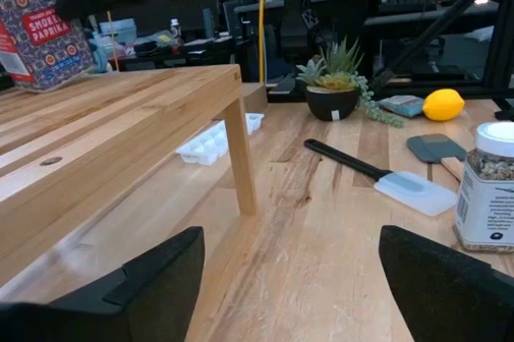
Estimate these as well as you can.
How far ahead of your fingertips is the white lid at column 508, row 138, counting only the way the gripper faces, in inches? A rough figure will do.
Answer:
6in
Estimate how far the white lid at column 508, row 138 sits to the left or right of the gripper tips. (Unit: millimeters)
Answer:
right: 176mm
